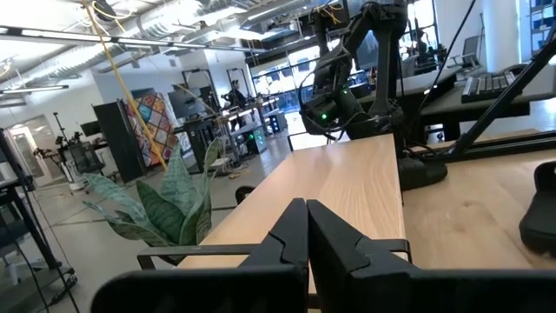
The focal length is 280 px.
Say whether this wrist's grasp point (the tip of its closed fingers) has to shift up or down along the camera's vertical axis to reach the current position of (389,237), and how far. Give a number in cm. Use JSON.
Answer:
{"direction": "down", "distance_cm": 3.9}

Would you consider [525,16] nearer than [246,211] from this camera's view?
No

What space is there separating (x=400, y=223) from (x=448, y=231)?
268 mm

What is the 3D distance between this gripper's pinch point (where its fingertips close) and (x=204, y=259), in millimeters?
172

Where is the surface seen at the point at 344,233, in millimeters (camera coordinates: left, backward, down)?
(-17, -75, 20)

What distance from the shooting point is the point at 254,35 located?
15.048ft

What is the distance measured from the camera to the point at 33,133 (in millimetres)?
4434

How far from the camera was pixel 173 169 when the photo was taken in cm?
37.1

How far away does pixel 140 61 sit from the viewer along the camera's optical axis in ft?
14.880

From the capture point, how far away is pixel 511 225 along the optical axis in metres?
0.404

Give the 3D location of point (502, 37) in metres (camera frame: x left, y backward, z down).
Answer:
(-2.855, -3.573, -1.564)

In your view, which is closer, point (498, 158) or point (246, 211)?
point (246, 211)

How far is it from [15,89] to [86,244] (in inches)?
127.22

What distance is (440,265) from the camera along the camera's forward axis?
371 millimetres

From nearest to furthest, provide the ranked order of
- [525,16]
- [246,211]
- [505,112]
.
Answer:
[246,211] < [505,112] < [525,16]

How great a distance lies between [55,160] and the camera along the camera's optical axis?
14.704 ft

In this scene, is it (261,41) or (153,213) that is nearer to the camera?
(153,213)

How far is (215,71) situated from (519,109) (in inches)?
175.22

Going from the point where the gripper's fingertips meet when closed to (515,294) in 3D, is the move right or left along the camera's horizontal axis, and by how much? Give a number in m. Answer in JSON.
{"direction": "right", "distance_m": 0.020}

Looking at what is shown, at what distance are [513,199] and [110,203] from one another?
0.606m

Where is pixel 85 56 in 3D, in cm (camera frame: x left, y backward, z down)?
(303.8, -434.0, -160.1)

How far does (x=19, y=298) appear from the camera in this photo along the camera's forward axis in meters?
2.112

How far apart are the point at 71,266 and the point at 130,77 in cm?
311.2

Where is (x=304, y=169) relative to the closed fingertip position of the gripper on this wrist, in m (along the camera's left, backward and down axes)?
(-0.026, -0.316, -0.004)

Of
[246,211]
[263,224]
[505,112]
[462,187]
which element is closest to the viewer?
[263,224]

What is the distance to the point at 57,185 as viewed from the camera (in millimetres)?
4453

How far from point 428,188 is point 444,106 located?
0.481 m
